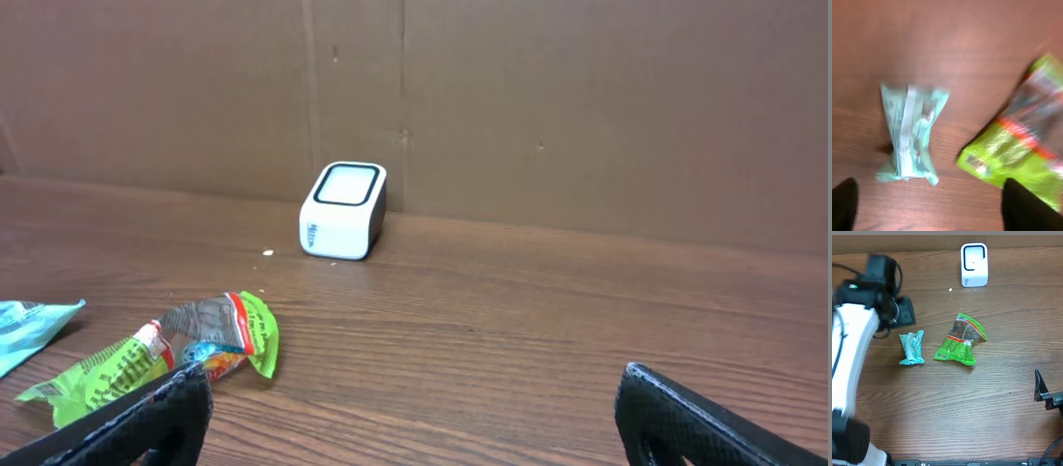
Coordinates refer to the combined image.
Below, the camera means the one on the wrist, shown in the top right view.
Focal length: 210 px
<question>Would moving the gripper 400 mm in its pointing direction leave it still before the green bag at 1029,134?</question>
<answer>No.</answer>
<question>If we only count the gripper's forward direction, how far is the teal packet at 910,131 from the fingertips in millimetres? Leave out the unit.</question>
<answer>149</answer>
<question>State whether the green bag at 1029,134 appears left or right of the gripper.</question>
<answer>right</answer>
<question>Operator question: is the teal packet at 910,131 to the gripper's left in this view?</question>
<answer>Yes.</answer>
